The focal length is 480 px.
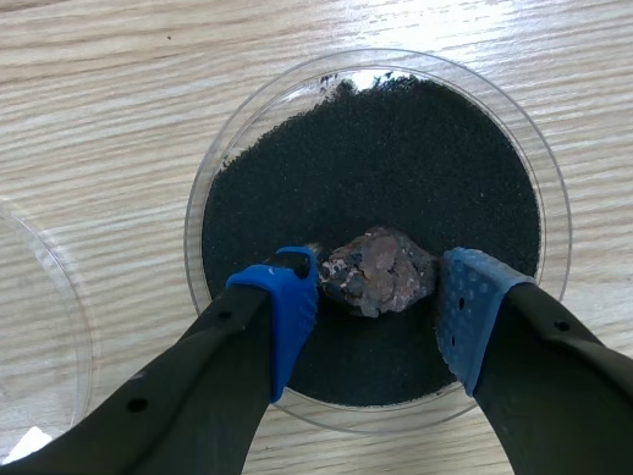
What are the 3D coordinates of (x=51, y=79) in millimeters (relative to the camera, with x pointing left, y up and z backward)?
(70, 41, -129)

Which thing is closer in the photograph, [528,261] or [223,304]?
[223,304]

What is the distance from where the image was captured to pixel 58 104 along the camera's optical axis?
129mm

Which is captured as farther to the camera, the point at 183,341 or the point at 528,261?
the point at 528,261

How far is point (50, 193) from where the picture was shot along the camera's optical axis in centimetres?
13.0

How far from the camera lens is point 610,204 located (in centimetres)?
13.2

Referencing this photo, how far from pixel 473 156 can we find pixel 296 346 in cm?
7.1

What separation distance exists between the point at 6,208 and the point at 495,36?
0.457 feet

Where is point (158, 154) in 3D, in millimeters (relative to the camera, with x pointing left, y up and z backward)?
(42, 22, -130)

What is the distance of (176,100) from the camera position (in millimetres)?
130

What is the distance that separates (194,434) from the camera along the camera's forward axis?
0.260 ft

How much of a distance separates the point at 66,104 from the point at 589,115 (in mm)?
141

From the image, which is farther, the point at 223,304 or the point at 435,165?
the point at 435,165

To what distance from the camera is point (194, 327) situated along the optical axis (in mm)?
100

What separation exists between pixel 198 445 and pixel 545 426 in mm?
68

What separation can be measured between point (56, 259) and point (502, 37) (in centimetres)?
13.5

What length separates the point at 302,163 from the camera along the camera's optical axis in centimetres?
13.0

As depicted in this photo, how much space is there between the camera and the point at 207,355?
88 millimetres

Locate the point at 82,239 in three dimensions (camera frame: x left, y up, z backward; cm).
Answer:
(6.4, -0.1, -13.1)

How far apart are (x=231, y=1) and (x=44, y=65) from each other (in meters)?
0.052

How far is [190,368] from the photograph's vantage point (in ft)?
0.274
